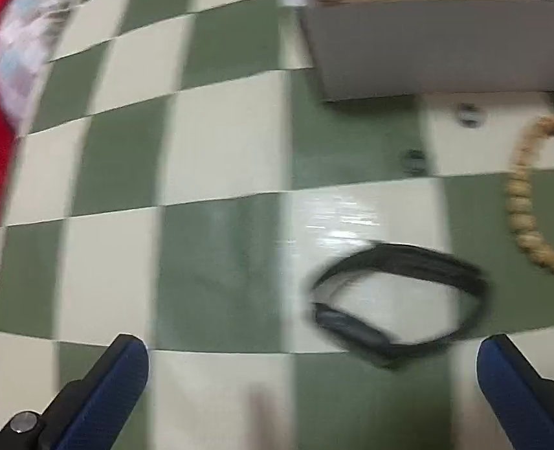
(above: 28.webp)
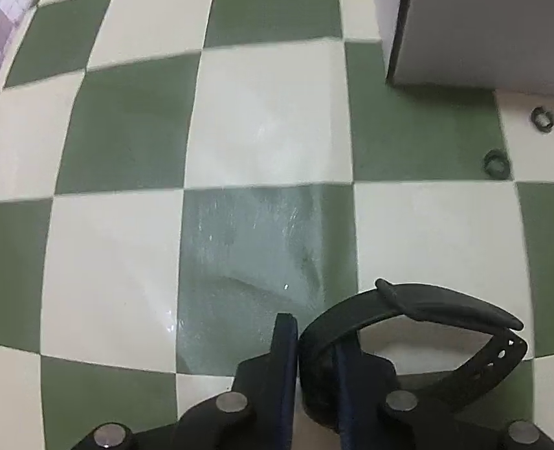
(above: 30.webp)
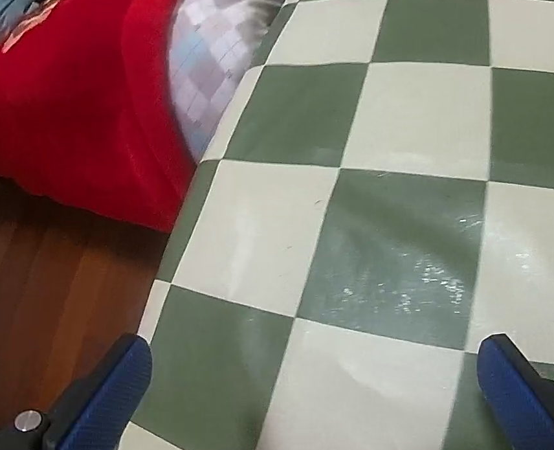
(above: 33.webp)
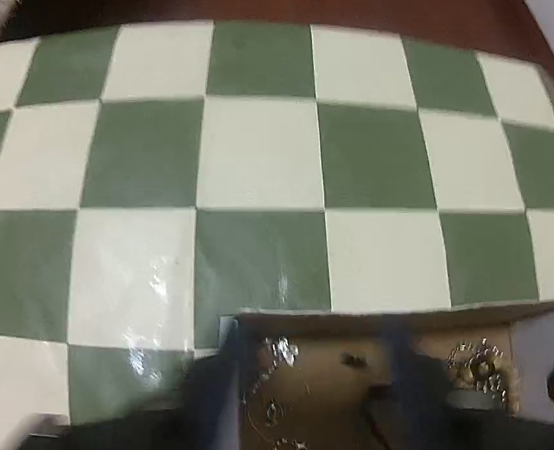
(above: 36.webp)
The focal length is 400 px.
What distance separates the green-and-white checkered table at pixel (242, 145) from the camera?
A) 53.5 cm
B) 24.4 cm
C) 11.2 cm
B
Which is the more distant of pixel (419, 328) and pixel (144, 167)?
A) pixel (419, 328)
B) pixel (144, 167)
B
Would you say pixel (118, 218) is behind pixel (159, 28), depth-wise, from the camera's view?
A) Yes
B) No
B
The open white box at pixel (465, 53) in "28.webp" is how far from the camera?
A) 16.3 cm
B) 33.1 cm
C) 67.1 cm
A
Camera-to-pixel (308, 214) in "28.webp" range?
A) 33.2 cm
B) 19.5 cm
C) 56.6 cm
B
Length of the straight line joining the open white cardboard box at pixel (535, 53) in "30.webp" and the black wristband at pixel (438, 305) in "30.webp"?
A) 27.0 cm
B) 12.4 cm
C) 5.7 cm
B
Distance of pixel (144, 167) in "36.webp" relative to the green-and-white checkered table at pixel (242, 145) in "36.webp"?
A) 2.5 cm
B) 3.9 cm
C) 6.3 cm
C
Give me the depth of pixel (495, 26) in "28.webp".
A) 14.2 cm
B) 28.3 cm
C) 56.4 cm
A
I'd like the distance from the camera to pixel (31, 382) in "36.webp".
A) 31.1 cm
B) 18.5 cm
B
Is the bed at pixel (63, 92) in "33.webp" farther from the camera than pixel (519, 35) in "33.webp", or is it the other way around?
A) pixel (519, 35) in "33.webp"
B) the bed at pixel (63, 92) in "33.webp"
B
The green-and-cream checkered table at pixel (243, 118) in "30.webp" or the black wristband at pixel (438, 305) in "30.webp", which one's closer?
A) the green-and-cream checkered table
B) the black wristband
B
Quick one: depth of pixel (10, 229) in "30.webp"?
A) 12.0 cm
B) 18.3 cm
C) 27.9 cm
B
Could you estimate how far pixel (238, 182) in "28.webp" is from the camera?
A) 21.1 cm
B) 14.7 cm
A
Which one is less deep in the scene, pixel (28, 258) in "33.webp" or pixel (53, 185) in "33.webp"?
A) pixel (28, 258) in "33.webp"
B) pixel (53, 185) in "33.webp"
B
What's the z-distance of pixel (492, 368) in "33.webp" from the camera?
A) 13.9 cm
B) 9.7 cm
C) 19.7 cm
B
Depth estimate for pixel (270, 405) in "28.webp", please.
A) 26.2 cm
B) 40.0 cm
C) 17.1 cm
C
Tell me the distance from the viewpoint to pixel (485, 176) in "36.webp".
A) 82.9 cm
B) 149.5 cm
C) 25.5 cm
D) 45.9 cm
C
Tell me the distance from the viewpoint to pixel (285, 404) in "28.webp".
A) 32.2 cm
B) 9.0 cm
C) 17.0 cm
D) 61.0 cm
C
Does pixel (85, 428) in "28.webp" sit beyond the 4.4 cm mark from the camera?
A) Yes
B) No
A
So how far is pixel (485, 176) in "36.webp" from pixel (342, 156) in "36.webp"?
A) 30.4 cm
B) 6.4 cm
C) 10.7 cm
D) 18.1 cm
C
